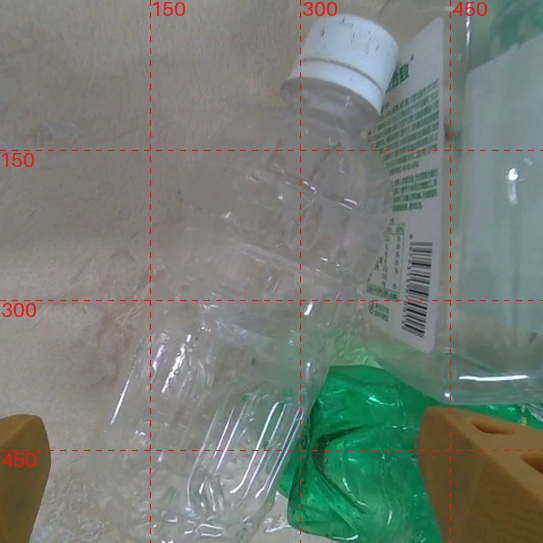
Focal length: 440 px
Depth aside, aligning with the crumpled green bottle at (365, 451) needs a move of 4.2 cm right and 3.7 cm down.
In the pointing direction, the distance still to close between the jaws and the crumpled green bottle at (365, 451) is 2.7 cm.
